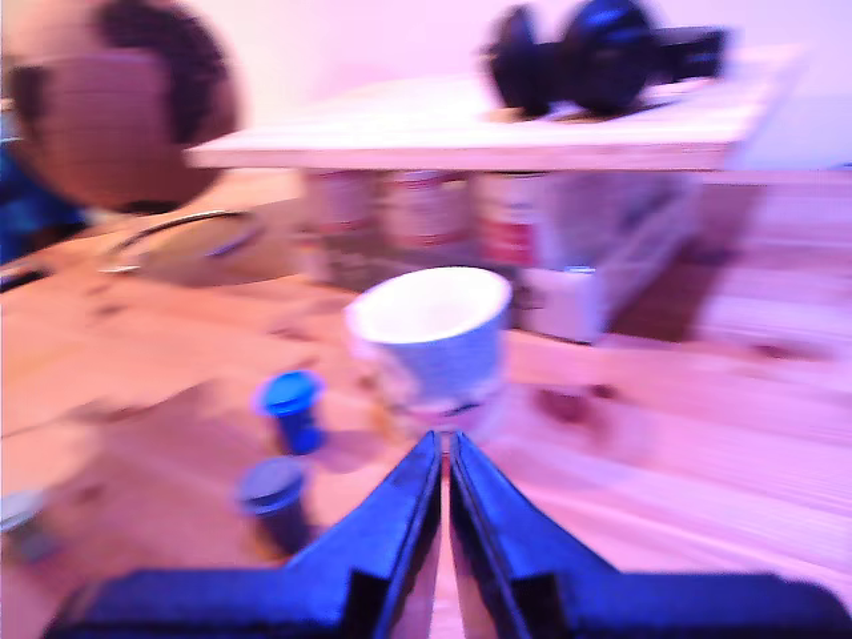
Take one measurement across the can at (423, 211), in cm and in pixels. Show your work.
Physical size ≈ 7.7 cm
Opposite edges: (381, 211), (470, 211)
Apparent size = 470 - 381 = 89 px
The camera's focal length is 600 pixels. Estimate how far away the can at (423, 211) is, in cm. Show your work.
Distance = focal length * physical size / apparent size = 600 * 7.7 / 89 = 51.9 cm
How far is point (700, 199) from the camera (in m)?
0.68
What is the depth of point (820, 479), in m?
0.31
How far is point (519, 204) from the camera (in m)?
0.45
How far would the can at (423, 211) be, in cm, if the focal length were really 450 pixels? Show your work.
Distance = focal length * physical size / apparent size = 450 * 7.7 / 89 = 38.9 cm
